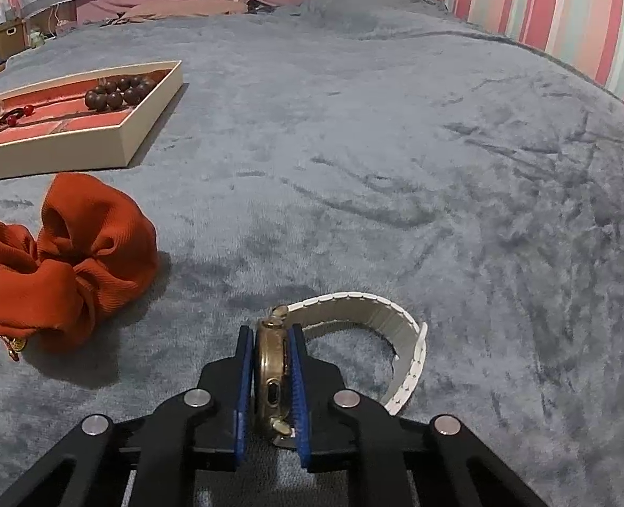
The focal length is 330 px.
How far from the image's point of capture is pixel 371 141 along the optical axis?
265 mm

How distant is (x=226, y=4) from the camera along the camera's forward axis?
1266 millimetres

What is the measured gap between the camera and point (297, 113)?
0.31m

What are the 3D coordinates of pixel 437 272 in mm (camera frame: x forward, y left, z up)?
(181, -73, -11)

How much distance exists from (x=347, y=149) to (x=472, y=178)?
10.4 cm

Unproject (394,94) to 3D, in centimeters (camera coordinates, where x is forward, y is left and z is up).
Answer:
(35.0, -10.2, 18.5)

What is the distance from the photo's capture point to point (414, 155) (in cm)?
25.5

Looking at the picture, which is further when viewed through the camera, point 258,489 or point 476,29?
point 476,29

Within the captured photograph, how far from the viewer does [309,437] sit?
6.4 cm

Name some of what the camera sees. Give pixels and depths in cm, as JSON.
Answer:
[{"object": "tray", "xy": [16, 160], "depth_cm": 18.1}, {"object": "orange scrunchie", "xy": [69, 266], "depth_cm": 10.1}, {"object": "brass-coloured watch", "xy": [269, 369], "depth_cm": 9.4}, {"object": "white strap", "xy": [373, 319], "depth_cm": 14.9}]

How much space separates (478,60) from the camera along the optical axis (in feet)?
1.26

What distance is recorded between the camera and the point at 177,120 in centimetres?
28.2

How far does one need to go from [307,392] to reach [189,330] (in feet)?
0.26

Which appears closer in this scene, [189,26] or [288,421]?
[288,421]

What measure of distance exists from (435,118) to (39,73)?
835mm

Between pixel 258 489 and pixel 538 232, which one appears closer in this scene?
pixel 258 489

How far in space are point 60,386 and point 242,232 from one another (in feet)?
0.40

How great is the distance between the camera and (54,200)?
0.337 ft
